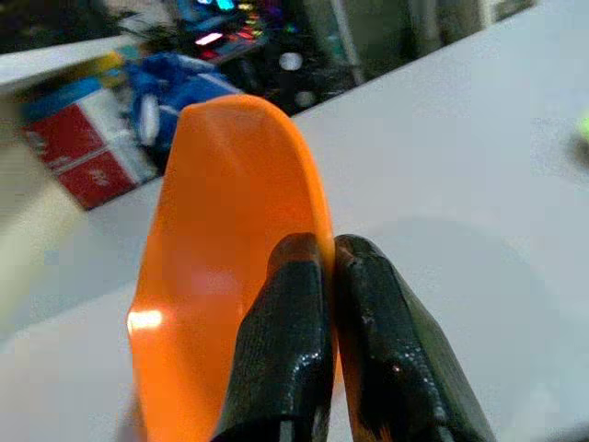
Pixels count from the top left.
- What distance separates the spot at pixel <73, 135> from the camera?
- 82 cm.
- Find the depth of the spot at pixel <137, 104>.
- 85 cm.
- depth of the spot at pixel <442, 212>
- 33 cm.
